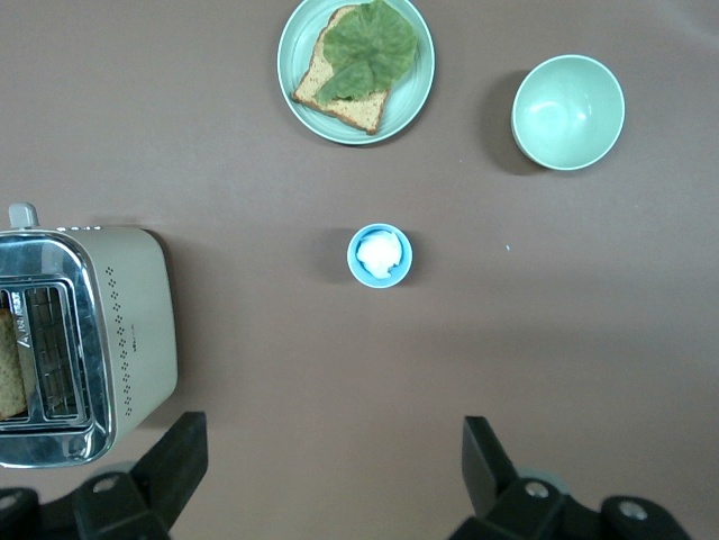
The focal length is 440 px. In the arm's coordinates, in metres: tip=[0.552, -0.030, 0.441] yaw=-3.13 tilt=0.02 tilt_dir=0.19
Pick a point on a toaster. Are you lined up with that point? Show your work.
Toaster: pixel (83, 289)
Where the gripper would land: (361, 290)
Error right in the image ~ -0.277 m
Error up in the image ~ 0.026 m
Image right, in the arm's axes = (cos(yaw), sin(yaw)) = (cos(-3.13), sin(-3.13)) = (-1.000, -0.012)
Image up, in the arm's axes = (-sin(yaw), cos(yaw)) = (0.012, -1.000)
Move = error right * image right + error up * image up = -0.277 * (-1.000, -0.012) + 0.026 * (0.012, -1.000) = (0.277, -0.023) m
New position = tip + move = (0.552, -0.030) + (0.277, -0.023) = (0.829, -0.053) m
Distance to move = sqrt(0.277**2 + (-0.023)**2) = 0.278 m
Lined up (within 0.02 m)? 0.278 >= 0.02, so no
